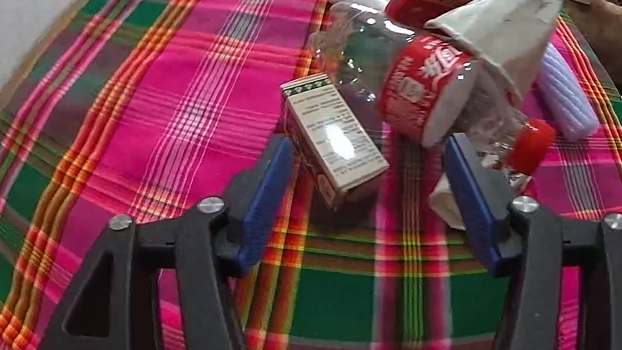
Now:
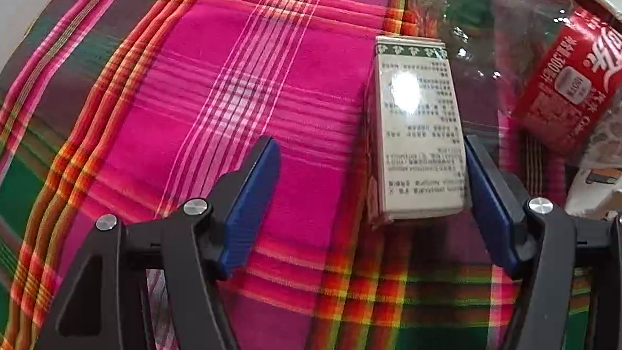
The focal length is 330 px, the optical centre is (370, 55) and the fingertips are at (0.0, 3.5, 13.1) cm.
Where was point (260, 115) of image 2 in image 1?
[208, 126]
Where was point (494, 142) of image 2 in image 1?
[379, 141]
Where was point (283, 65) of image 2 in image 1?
[225, 93]
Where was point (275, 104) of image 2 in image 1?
[219, 119]
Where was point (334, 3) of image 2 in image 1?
[263, 48]
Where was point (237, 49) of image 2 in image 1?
[193, 83]
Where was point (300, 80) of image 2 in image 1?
[236, 103]
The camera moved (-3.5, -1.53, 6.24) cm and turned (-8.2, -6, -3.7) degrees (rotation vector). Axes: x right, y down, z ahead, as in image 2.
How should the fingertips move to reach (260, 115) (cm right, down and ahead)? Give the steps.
Same point in image 1: (208, 126)
Lens distortion: too large to triangulate
Depth ≈ 13.8 cm
Right of the camera ≈ -4.9 cm
Down from the camera ≈ 2.6 cm
From the fingertips = (right, down, depth) - fingertips = (-4.9, 2.6, 13.8) - (0.0, 3.5, 13.1) = (-4.9, -0.9, 0.7) cm
If I closed now, would that point be between the fingertips? maybe
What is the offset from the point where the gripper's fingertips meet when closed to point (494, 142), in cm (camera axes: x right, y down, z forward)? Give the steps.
Same point in image 1: (379, 141)
Lens distortion: too large to triangulate
Depth ≈ 14.4 cm
Right of the camera ≈ 5.8 cm
Down from the camera ≈ 4.1 cm
From the fingertips = (right, down, depth) - fingertips = (5.8, 4.1, 14.4) - (0.0, 3.5, 13.1) = (5.8, 0.6, 1.3) cm
If I closed now, would that point be between the fingertips? no
